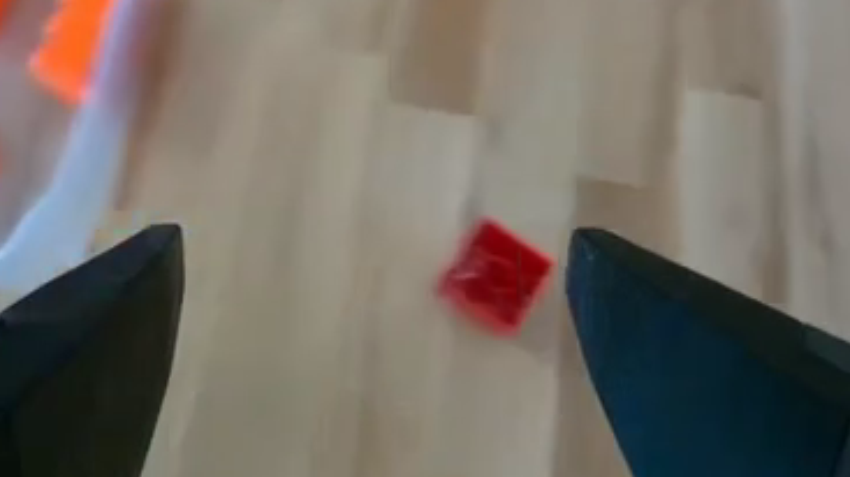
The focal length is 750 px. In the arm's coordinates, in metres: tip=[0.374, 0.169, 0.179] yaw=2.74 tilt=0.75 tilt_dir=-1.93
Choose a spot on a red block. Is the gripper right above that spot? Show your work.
Red block: pixel (494, 276)
Going straight down, the gripper lands at: (370, 381)
Gap right in the picture ≈ 0.048 m
Gap up in the picture ≈ 0.036 m
Picture right, in the arm's axes = (cos(yaw), sin(yaw)) = (cos(2.74), sin(2.74)) = (-0.920, 0.391)
Picture up, in the arm's axes = (-sin(yaw), cos(yaw)) = (-0.391, -0.920)
Move = gap right · picture right + gap up · picture up = 0.048 · (-0.920, 0.391) + 0.036 · (-0.391, -0.920) = (-0.058, -0.014) m
New position = tip + move = (0.374, 0.169) + (-0.058, -0.014) = (0.316, 0.155) m
Distance to move = √((-0.058)² + (-0.014)²) = 0.060 m
Lined up (within 0.02 m)? 0.060 ≥ 0.02, so no
